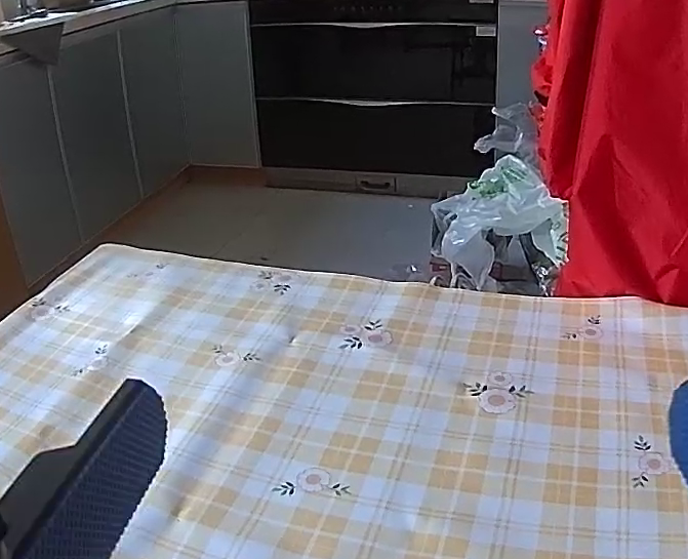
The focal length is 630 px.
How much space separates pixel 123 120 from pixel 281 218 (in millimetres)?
647

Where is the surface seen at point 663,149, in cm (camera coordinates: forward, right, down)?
(63.1, 35.6, -14.1)

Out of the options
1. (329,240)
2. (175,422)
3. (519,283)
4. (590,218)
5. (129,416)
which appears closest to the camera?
(129,416)

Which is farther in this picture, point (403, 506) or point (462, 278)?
point (462, 278)

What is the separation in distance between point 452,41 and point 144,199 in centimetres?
122.8

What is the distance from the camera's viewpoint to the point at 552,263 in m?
1.326

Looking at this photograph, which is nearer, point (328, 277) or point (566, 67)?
point (566, 67)

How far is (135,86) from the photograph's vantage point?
2.047 m

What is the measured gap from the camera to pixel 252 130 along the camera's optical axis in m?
2.349

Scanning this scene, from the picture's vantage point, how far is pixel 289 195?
2.343 m

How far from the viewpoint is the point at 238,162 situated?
2.438 m

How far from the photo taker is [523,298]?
0.800 meters

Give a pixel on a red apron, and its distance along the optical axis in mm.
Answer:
(655, 44), 582 mm

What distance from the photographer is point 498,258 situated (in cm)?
143.9

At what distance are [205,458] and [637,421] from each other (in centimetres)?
42.9

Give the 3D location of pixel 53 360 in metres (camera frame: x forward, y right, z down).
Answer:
(0.733, -0.366, 0.108)

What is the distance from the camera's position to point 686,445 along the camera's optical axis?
10.4 cm

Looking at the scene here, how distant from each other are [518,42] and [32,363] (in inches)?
67.91
